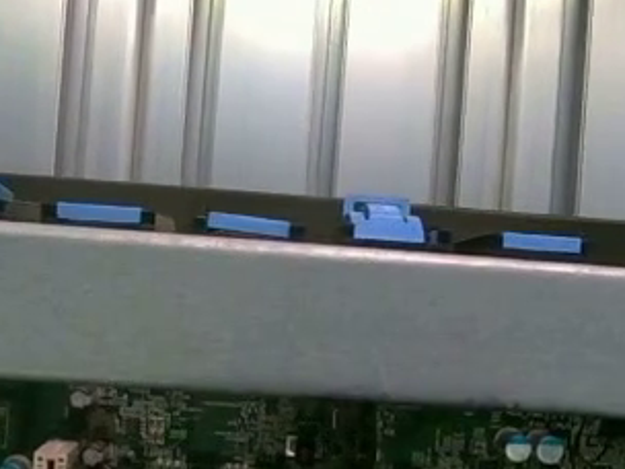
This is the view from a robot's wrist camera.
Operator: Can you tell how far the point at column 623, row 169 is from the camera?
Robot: 26.1 cm
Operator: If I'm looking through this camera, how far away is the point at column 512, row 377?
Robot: 8.8 cm
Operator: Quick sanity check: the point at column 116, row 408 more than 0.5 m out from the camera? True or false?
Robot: false
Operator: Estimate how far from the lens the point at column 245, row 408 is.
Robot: 23.5 cm
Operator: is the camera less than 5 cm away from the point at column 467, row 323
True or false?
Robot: false
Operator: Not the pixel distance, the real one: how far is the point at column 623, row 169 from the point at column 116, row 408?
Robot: 17.5 cm
